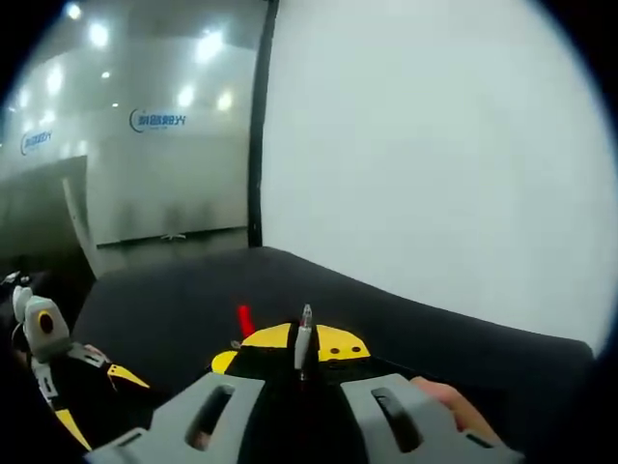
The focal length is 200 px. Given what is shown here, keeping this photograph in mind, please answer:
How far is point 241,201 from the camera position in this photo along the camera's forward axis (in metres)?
0.835

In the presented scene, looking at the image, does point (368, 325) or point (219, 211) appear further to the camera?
point (219, 211)

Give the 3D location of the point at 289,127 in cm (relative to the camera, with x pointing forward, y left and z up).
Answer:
(66.1, 6.5, 37.1)

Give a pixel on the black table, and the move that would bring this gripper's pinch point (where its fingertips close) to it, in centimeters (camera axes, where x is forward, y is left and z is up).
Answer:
(406,319), offset (20.2, -17.5, -11.1)

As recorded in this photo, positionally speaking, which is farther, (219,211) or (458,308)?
(219,211)

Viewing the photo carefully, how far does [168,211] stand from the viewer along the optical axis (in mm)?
640

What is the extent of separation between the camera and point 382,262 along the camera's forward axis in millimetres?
460

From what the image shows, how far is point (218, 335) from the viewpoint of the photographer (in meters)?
0.276

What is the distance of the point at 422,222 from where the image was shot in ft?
1.242

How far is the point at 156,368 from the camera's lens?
17.2 centimetres

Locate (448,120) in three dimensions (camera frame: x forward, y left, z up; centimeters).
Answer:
(29.5, -28.5, 22.4)

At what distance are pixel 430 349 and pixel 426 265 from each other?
0.626ft

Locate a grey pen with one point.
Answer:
[304, 340]

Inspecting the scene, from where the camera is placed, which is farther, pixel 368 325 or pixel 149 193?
pixel 149 193

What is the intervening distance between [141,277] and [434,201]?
2.480ft

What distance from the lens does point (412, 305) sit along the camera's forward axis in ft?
1.231

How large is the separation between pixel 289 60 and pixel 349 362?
0.933 metres

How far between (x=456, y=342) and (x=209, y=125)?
98.2 centimetres

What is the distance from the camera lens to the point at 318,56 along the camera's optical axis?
509 millimetres
